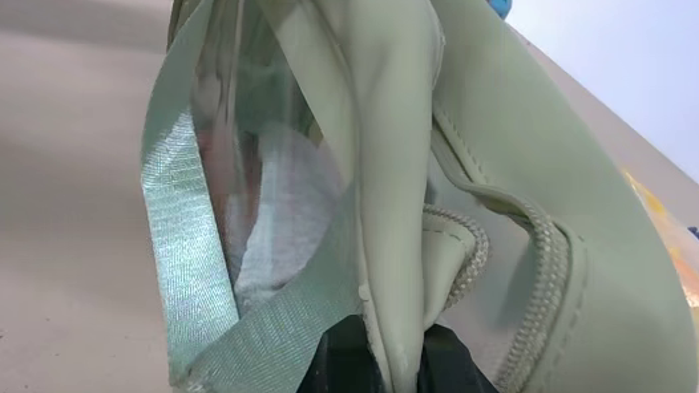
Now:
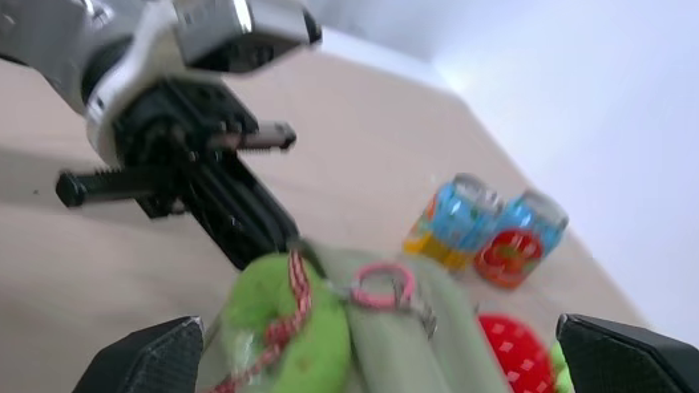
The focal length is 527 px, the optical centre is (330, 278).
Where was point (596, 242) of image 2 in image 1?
[547, 34]
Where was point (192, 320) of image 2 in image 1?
on the gripper
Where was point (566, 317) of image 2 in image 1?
on the gripper
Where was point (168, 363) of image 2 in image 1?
on the gripper
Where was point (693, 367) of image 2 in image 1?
on the gripper
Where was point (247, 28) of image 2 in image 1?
out of view
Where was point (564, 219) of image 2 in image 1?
out of view
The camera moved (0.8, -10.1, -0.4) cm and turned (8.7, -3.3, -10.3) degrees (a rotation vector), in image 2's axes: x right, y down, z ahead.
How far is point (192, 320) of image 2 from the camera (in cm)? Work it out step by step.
In image 1: it moves with the camera, so can't triangulate
Depth by eye ≈ 9.9 cm
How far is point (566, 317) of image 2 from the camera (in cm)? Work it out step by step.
In image 1: it moves with the camera, so can't triangulate
Depth by eye ≈ 10.1 cm
